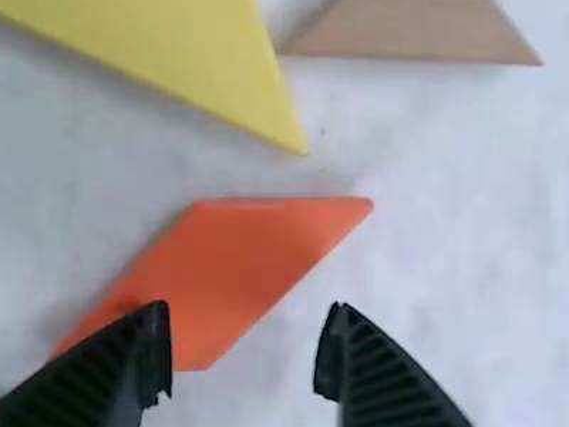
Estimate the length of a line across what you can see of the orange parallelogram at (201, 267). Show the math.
Real size ≈ 2.8 cm
Edge pixels: (165, 229), (256, 323)
Size in pixels = √((256 − 165)² + (323 − 229)²) = 131 px
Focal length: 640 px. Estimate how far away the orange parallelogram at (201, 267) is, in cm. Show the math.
Depth = focal length × real size ÷ size in pixels = 640 × 2.8 ÷ 131 = 13.7 cm
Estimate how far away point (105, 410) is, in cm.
9.7
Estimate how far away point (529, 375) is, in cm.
14.0
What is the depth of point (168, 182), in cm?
13.2
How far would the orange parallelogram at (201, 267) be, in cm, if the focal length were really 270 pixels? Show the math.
Depth = focal length × real size ÷ size in pixels = 270 × 2.8 ÷ 131 = 5.8 cm
